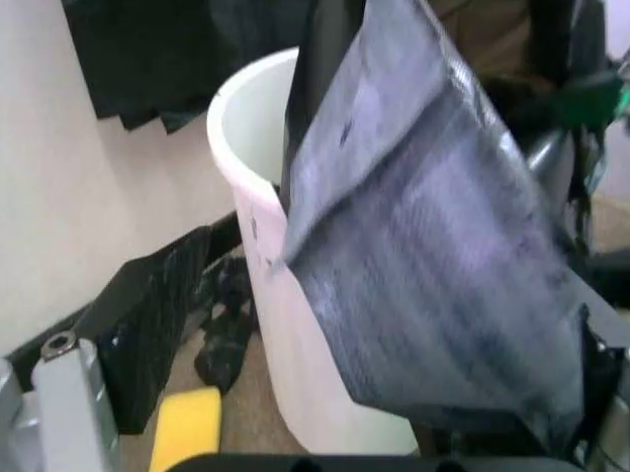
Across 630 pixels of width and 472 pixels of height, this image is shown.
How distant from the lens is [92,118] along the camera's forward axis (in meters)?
0.350

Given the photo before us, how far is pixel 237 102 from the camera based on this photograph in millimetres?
273

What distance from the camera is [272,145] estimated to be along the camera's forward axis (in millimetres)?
322

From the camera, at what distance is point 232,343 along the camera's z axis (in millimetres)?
446

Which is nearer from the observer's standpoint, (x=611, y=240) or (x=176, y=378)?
(x=176, y=378)

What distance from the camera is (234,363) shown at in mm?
427

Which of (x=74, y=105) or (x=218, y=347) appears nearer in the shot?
(x=74, y=105)

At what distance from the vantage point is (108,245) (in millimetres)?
402

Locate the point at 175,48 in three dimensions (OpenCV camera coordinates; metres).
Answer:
(-0.148, -0.150, 0.346)

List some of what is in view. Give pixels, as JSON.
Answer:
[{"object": "bag", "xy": [424, 248]}]

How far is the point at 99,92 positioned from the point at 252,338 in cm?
28.3

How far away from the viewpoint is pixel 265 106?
1.014 feet

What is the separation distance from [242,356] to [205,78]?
26.5 centimetres

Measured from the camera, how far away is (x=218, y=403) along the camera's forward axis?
36.4 cm

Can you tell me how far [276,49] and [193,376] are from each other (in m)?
0.335

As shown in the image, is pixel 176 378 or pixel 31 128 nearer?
pixel 31 128

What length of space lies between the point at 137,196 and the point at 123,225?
32mm

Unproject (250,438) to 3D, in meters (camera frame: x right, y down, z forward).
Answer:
(-0.074, 0.173, 0.372)
